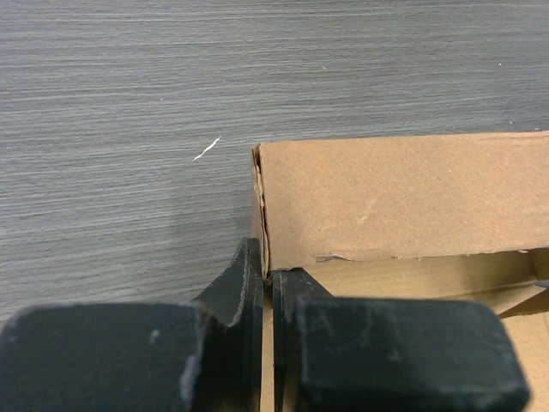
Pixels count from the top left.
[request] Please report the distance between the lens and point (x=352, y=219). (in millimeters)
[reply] 112 mm
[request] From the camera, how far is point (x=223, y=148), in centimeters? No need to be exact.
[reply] 23 cm
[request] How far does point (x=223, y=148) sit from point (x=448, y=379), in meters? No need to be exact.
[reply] 0.21 m
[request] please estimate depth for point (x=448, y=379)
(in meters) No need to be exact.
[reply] 0.03 m
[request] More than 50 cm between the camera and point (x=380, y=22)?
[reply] no
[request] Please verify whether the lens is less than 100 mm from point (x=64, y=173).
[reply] no
